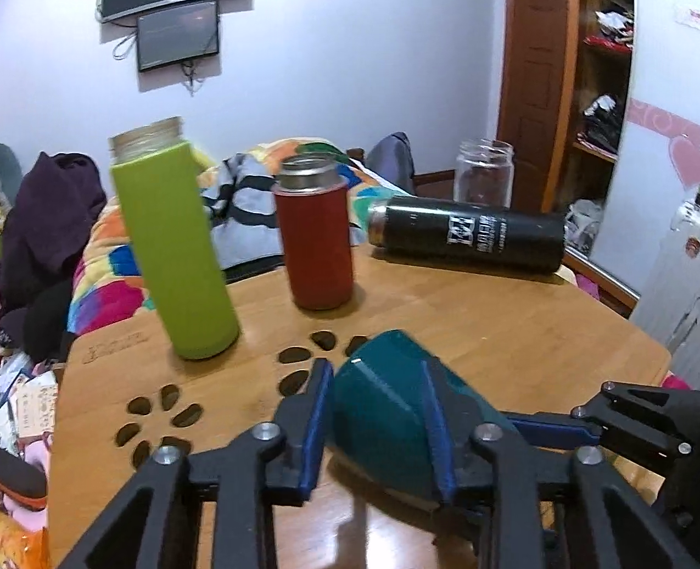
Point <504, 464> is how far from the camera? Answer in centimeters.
6.2 cm
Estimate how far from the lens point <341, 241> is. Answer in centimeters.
27.1 cm
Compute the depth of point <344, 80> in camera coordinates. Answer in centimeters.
161.2 cm
